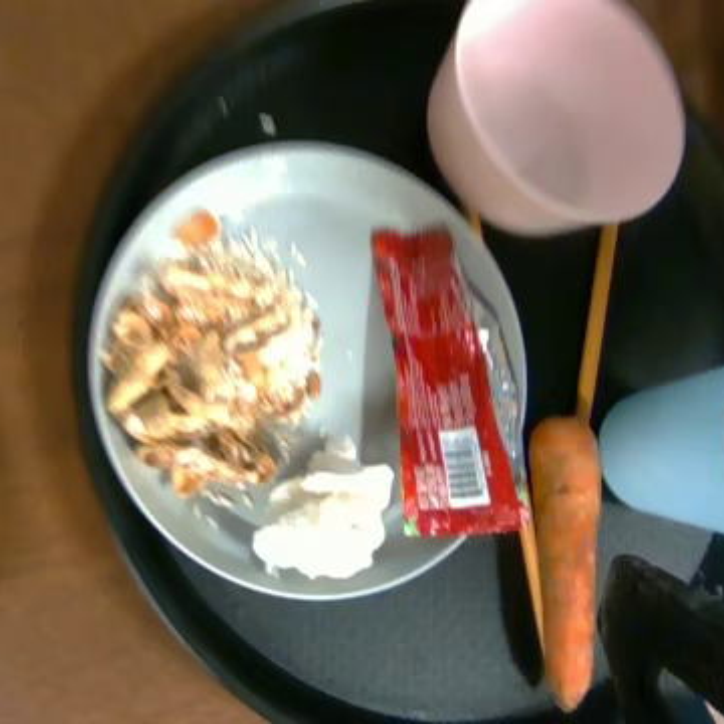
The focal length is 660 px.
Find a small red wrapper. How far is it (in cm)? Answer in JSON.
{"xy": [455, 463], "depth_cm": 27.8}
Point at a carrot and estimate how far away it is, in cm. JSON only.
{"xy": [562, 455], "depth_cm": 28.7}
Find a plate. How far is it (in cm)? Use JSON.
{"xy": [312, 192], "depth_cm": 29.3}
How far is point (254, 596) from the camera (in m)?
0.27
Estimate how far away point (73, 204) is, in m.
0.28
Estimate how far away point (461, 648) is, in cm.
28.9
